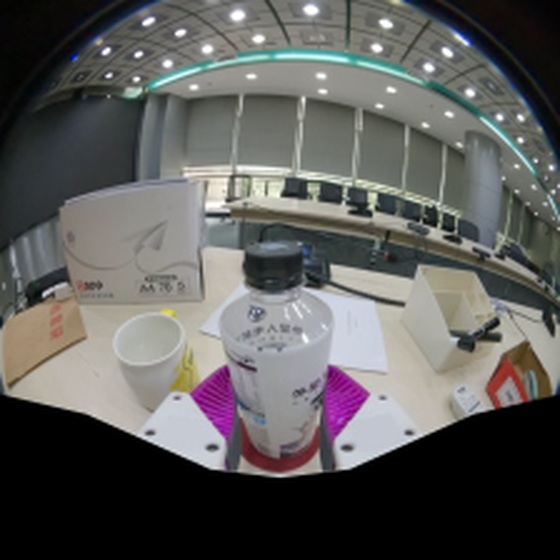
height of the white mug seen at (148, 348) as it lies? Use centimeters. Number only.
8.5

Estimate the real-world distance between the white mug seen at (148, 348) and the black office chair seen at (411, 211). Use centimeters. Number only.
539.1

